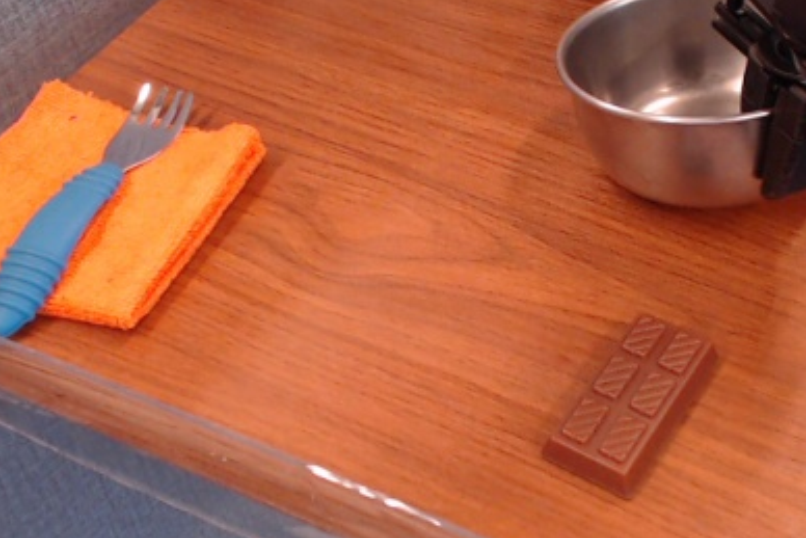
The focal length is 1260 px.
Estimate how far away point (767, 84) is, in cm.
42.9
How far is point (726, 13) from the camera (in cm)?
45.1
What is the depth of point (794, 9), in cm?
40.5
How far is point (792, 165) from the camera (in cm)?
42.6
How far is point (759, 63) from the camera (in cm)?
42.6
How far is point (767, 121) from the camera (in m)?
0.44
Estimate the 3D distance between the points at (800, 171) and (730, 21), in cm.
6.3
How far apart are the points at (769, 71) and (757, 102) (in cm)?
1.2
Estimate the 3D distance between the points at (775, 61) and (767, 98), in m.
0.01
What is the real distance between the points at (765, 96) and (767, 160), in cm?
3.2
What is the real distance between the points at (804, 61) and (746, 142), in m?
0.04
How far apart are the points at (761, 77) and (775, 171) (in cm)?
3.3
